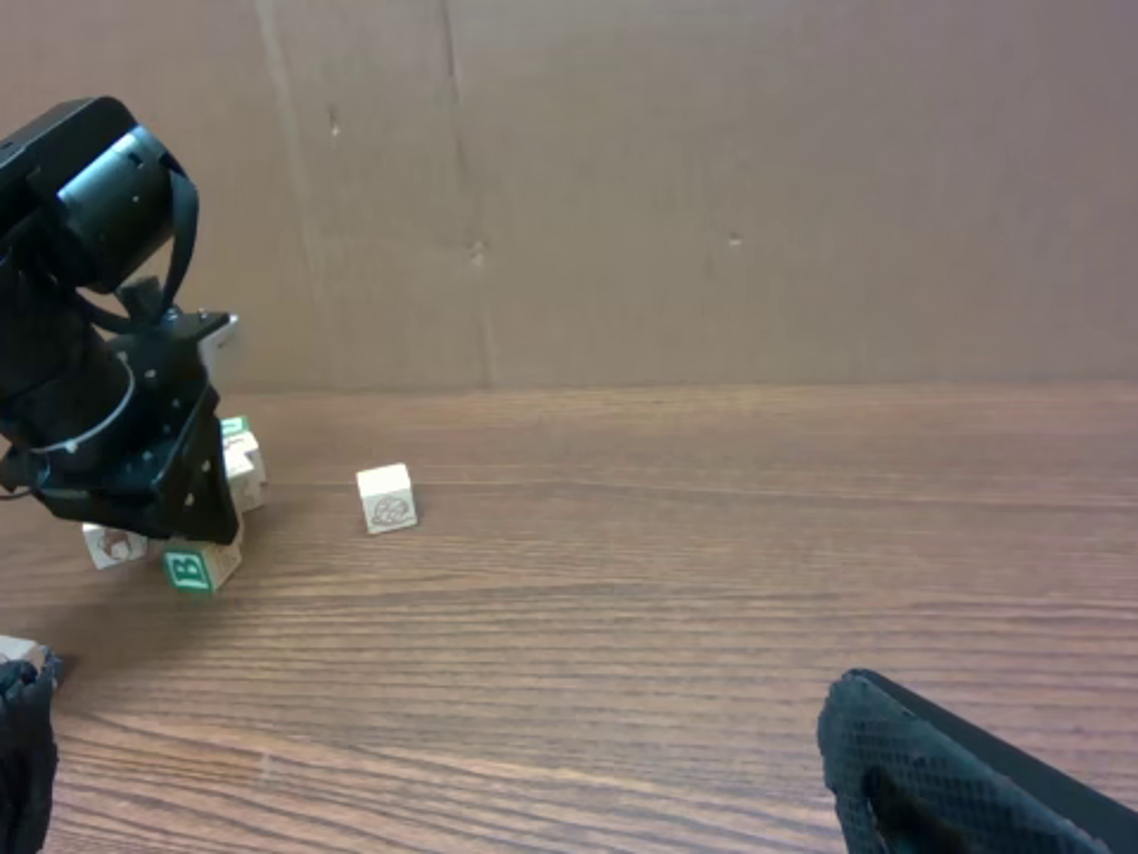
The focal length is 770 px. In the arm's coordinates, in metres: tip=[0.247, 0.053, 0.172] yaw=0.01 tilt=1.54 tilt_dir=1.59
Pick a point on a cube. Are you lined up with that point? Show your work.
Cube: pixel (380, 482)
Spot straight below the gripper: below the picture
Gap right in the picture ≈ -0.068 m
Gap up in the picture ≈ 0.334 m
Picture right, in the arm's axes = (cos(yaw), sin(yaw)) = (cos(0.01), sin(0.01)) = (1.000, 0.010)
Picture up, in the arm's axes = (-sin(yaw), cos(yaw)) = (-0.010, 1.000)
Move = gap right × picture right + gap up × picture up = -0.068 × (1.000, 0.010) + 0.334 × (-0.010, 1.000) = (-0.071, 0.333) m
Goal = tip + move = (0.247, 0.053) + (-0.071, 0.333) = (0.176, 0.386) m
Distance to move = √((-0.071)² + 0.333²) = 0.340 m
Lined up (within 0.02 m)? 0.340 ≥ 0.02, so no
